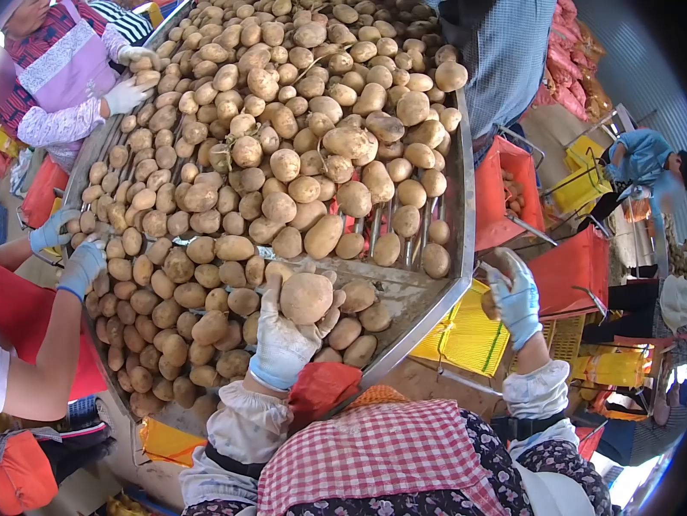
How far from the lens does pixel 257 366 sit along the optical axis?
0.294m

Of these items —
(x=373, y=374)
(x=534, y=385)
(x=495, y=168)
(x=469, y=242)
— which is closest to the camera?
(x=534, y=385)

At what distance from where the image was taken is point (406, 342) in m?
0.415

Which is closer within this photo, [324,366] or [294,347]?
[294,347]

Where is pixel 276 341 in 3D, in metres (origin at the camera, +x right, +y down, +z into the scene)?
(-0.079, 0.099, 0.296)

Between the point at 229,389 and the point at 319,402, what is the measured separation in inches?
5.34

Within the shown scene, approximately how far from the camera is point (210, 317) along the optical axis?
0.374m

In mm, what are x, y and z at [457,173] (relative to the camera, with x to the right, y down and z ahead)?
(247, -181, 508)

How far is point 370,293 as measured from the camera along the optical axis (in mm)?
436

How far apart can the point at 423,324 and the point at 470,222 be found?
0.210 meters

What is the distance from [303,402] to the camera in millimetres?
352

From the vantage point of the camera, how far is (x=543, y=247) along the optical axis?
140.6cm

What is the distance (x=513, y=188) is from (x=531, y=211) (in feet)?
0.453

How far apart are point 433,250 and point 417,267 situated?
5.1 centimetres

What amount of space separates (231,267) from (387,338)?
0.985ft

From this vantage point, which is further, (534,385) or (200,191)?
(200,191)

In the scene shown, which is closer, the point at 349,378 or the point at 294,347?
the point at 294,347

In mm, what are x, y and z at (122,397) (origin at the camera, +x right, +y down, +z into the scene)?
(-478, 308, 362)

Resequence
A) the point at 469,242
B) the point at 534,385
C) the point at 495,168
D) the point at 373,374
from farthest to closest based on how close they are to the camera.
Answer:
the point at 495,168 > the point at 469,242 > the point at 373,374 > the point at 534,385

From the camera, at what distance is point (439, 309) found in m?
0.433

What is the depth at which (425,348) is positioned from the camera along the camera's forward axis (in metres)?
0.693

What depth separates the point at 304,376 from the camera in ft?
1.192

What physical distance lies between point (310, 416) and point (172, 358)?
261 mm
